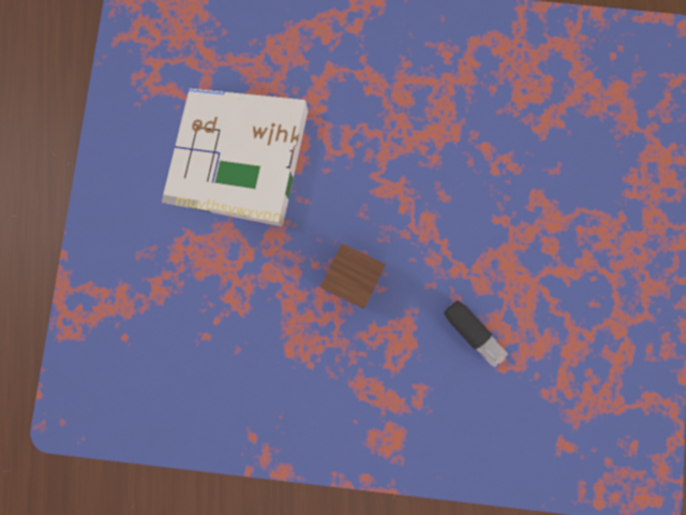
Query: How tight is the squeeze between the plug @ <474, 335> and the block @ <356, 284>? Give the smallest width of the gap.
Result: 0.047 m
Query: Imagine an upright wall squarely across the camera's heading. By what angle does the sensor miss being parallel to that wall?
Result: 84°
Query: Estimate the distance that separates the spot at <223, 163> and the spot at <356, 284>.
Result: 0.119 m
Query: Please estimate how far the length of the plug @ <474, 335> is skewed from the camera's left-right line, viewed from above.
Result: 48°
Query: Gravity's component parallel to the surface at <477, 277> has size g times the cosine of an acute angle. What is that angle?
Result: 90°
